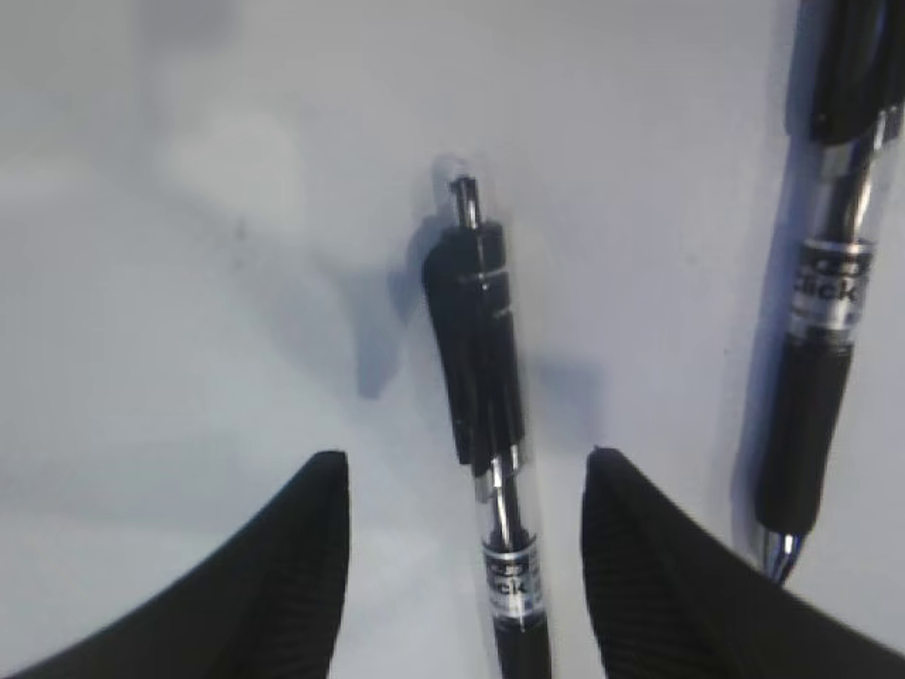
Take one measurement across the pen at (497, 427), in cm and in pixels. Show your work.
True size ≈ 1.4 cm
Edge pixels: (454, 433), (523, 425)
Size in pixels = √((523 − 454)² + (433 − 425)²) = 69 px
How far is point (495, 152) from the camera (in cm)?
12.7
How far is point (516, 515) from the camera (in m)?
0.14
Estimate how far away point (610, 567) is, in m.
0.10
